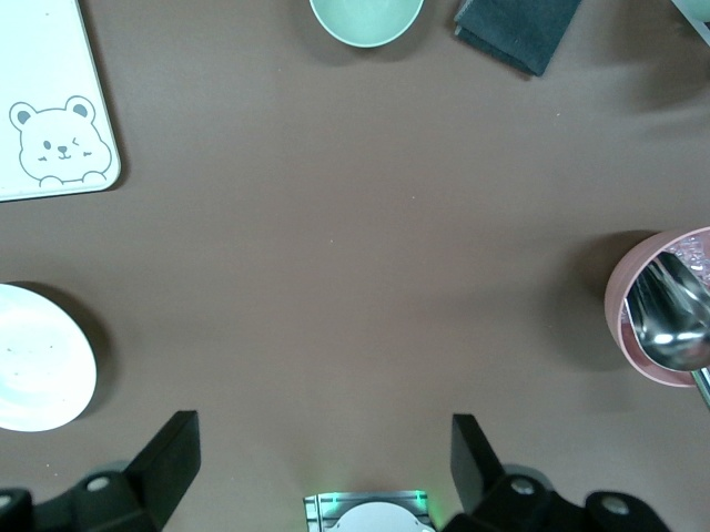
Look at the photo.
How far does the green bowl seen at (361, 22) sit to either side of the jaws? In cm, please. 1.8 cm right
Is the green bowl seen at (361, 22) higher or lower than the gripper's aim point in the wrist camera, and by what distance? In cm, please. 29.1 cm up
How much approach distance remains between the fingertips and the green bowl seen at (361, 22)? In cm, please. 33.8 cm
